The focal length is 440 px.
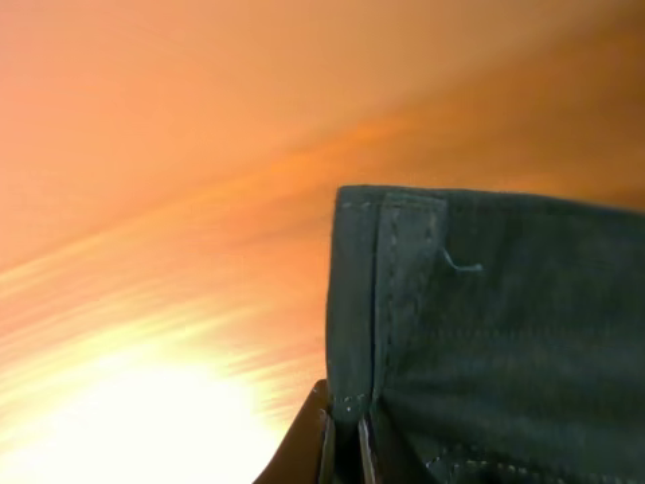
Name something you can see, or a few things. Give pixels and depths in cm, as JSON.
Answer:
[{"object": "black shorts", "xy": [546, 335], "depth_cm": 29.8}]

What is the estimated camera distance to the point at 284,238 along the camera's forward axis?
17.88 inches

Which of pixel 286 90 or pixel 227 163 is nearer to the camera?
pixel 286 90

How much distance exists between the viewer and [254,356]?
1.353 ft

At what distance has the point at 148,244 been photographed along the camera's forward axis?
1.678 feet

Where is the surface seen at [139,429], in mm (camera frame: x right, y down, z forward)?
(-172, 176, 422)

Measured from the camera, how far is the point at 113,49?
1.191 feet

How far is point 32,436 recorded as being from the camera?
1.507ft

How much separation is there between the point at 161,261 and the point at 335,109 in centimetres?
25.5

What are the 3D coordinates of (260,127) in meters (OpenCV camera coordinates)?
(-0.067, -0.124, 0.476)

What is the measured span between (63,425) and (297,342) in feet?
0.844

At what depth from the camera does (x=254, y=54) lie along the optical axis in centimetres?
39.7

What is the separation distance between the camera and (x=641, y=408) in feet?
0.878

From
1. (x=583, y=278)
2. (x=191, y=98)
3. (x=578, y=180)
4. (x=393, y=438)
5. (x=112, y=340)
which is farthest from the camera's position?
(x=112, y=340)

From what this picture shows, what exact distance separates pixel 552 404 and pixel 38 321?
21.08 inches

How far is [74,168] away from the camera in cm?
46.5

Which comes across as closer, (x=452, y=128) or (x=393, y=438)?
(x=393, y=438)

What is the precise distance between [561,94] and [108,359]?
1.751ft
